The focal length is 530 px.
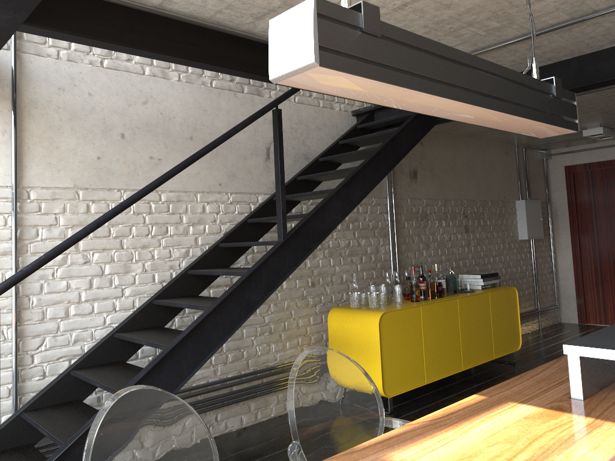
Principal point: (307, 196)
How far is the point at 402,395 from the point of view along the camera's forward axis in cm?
448

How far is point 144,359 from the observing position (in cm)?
342

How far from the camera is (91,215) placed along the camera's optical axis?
3284mm

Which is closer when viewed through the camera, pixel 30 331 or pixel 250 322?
pixel 30 331

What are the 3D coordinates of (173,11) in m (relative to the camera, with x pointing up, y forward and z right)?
(0.90, 2.57, -0.65)

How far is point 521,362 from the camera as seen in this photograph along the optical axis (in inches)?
212

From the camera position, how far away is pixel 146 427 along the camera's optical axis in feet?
4.83

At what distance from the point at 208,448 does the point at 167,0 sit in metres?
1.91

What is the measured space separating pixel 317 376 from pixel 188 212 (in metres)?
2.12

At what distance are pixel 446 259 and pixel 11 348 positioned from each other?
168 inches

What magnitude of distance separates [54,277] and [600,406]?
281 centimetres

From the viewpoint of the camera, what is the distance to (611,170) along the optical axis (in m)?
7.18

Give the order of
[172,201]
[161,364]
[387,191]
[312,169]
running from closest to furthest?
[161,364] < [172,201] < [312,169] < [387,191]

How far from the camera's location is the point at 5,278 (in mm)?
2942

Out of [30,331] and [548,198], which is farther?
[548,198]

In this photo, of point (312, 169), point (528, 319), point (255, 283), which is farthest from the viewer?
point (528, 319)

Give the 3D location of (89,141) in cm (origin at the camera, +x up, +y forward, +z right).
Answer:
(34, 331, -136)

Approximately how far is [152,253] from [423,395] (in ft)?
8.36

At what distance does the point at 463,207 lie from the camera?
20.1 ft

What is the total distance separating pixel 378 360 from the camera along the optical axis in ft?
13.0

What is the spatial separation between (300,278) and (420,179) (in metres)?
1.96

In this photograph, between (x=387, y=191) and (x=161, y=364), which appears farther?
(x=387, y=191)

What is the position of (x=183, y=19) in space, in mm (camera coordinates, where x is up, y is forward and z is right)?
(857, 2580, -602)
